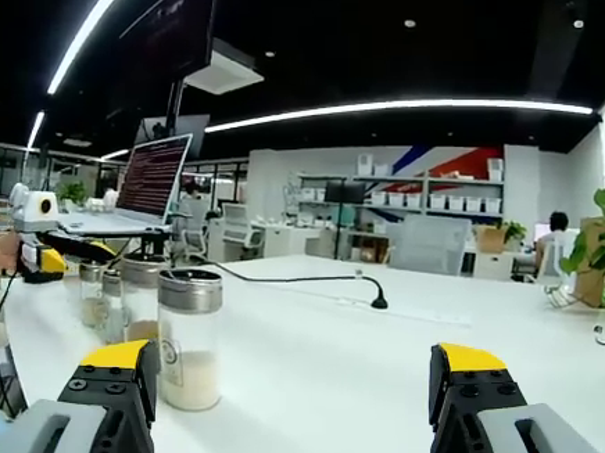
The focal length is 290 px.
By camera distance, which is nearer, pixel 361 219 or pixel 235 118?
pixel 235 118

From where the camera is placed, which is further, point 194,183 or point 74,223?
point 194,183

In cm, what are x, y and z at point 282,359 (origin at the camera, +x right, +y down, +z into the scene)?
(-2.4, 16.7, 33.9)

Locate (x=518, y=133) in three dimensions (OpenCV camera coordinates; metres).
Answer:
(3.842, -1.594, 3.949)

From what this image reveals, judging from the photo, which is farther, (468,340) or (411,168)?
(411,168)

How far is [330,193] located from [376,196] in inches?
57.62

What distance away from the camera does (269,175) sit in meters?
5.92

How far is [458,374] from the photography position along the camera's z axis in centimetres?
8.0

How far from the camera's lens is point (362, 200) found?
13.684 feet

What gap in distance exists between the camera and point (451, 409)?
0.07 metres

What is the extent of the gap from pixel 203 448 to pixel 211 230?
13.549 ft

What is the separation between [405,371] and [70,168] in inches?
241.27

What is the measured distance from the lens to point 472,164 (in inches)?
177.05

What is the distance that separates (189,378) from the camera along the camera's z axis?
0.668ft

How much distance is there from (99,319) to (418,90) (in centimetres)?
407.3

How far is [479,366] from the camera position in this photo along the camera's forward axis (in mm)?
82

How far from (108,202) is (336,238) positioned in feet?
10.32

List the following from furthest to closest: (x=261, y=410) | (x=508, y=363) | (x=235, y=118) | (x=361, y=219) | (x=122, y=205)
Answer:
(x=361, y=219), (x=235, y=118), (x=122, y=205), (x=508, y=363), (x=261, y=410)

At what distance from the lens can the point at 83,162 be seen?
4380 mm

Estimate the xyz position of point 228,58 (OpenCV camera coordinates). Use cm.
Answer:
(-77.7, -177.3, 265.6)

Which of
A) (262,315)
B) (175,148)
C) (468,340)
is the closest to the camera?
(468,340)

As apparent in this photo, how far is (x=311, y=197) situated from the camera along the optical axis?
5.72 metres

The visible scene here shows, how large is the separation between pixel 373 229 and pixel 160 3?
5.19 metres
